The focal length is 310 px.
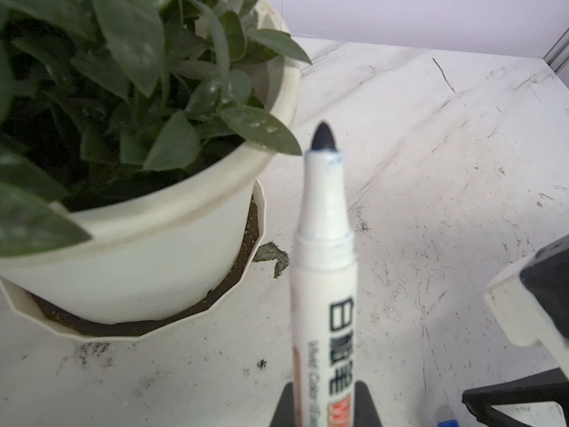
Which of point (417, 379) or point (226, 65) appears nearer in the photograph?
point (226, 65)

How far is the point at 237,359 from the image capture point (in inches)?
8.11

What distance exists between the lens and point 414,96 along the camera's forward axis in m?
0.39

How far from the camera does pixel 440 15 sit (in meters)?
0.44

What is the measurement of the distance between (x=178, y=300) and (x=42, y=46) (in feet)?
0.43

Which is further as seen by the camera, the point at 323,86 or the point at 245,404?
the point at 323,86

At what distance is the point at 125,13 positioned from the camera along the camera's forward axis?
2.79 inches

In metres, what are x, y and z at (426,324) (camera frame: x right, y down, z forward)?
(0.115, 0.083, 0.234)

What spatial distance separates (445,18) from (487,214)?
307 mm

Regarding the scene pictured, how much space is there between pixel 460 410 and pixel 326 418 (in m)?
0.21

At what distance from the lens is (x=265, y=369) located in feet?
0.67

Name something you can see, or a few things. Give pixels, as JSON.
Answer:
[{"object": "plant pot", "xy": [160, 249]}]

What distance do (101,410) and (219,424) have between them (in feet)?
0.21

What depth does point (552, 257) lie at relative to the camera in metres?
0.10

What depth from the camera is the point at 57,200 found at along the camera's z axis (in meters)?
0.09

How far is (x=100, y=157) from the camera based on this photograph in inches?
3.65

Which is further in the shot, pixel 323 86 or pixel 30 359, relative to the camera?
pixel 323 86

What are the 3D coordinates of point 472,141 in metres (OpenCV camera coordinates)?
(0.238, -0.085, 0.365)
